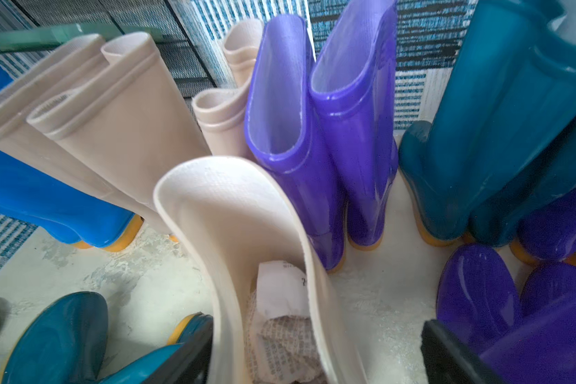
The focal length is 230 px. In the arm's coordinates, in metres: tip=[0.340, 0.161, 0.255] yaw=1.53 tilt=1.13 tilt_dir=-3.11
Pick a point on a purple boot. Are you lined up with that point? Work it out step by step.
Purple boot: pixel (352, 83)
Where the gripper would land, going straight down: (353, 379)
Error right in the picture ≈ 0.022 m
Error up in the picture ≈ 0.128 m
Picture right, in the arm's axes = (cos(yaw), sin(yaw)) = (cos(1.53), sin(1.53)) = (0.041, 0.999)
Picture up, in the arm's axes = (-sin(yaw), cos(yaw)) = (-0.999, 0.041)
Move = error right × picture right + error up × picture up = 0.022 × (0.041, 0.999) + 0.128 × (-0.999, 0.041) = (-0.127, 0.027) m
New position = tip + move = (0.340, 0.161) + (-0.127, 0.027) = (0.213, 0.188) m
Length of the move = √((-0.127)² + 0.027²) = 0.130 m
Lined up (within 0.02 m)? 0.130 ≥ 0.02, so no
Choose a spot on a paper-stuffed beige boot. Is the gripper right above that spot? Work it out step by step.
Paper-stuffed beige boot: pixel (123, 122)
Where the gripper would land, going straight down: (353, 379)
Error right in the picture ≈ -0.210 m
Error up in the picture ≈ 0.188 m
Picture right, in the arm's axes = (cos(yaw), sin(yaw)) = (cos(1.53), sin(1.53)) = (0.041, 0.999)
Picture up, in the arm's axes = (-sin(yaw), cos(yaw)) = (-0.999, 0.041)
Move = error right × picture right + error up × picture up = -0.210 × (0.041, 0.999) + 0.188 × (-0.999, 0.041) = (-0.196, -0.202) m
New position = tip + move = (0.340, 0.161) + (-0.196, -0.202) = (0.144, -0.041) m
Length of the move = √((-0.196)² + (-0.202)²) = 0.281 m
Lined up (within 0.02 m)? 0.281 ≥ 0.02, so no
